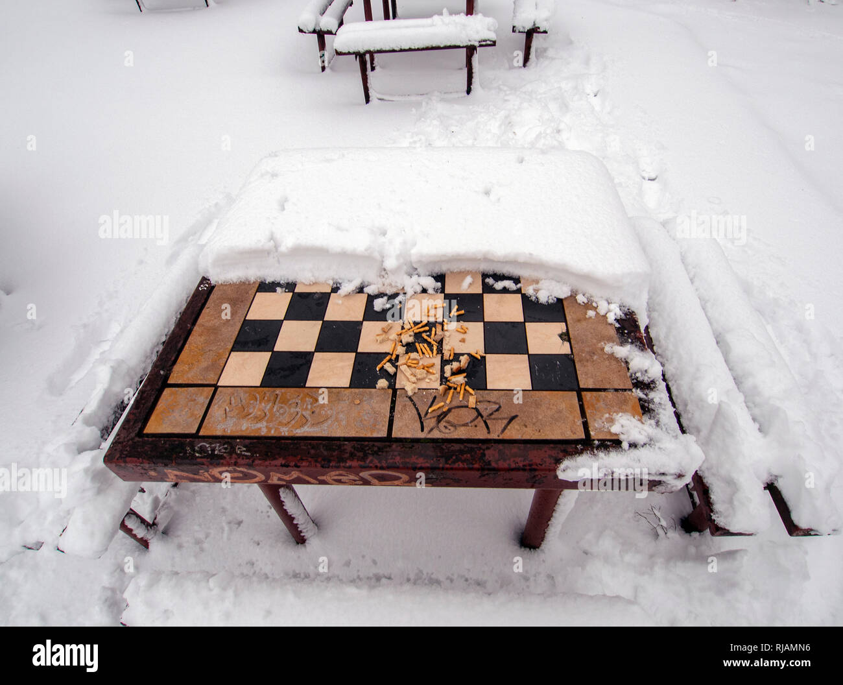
- What's the span of the orange-brown tile at 489,417 along its longest direction? Roughly is fine. Spell it out.
- one hundred ninety-nine millimetres
- Does the black chess square at 287,370 fit in 61 millimetres of space side to side?
- yes
- How far does the camera sit from the rusty metal table frame at 336,455? Roughly is fine. Spell it out.
- five hundred seventy-two millimetres
